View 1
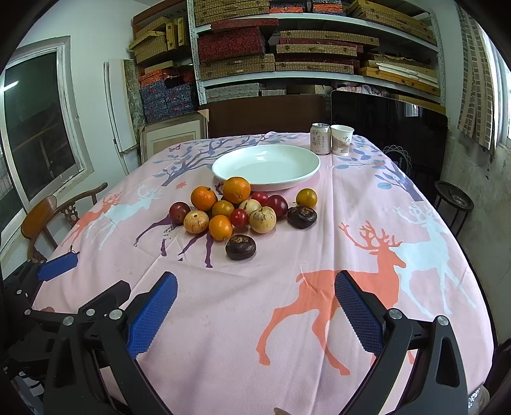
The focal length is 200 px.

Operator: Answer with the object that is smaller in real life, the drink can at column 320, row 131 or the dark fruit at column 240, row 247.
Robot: dark fruit
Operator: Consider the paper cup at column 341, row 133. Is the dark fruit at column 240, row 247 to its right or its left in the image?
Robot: left
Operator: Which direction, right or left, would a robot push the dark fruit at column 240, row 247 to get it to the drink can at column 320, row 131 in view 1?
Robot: right
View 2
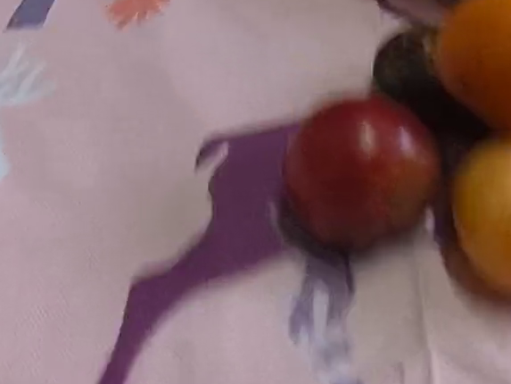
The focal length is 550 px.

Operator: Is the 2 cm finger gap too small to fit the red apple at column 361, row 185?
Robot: Yes
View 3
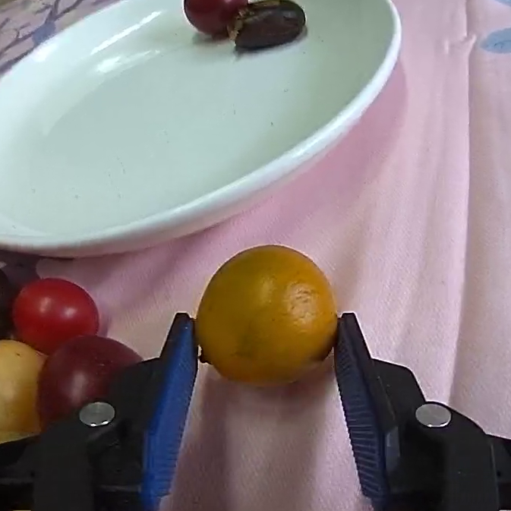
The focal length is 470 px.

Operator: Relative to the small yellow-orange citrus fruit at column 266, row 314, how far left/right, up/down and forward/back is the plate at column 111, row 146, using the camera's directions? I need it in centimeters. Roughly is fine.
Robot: 8 to the left / 6 up / 12 forward
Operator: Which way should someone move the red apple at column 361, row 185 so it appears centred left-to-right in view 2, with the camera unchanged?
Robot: left
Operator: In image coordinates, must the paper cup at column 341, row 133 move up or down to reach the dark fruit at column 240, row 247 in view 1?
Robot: down
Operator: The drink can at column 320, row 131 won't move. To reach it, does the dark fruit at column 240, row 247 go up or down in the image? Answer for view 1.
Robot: up
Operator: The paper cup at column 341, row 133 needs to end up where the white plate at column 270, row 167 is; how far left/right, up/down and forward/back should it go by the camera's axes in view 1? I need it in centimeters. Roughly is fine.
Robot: 21 to the left / 12 down / 0 back
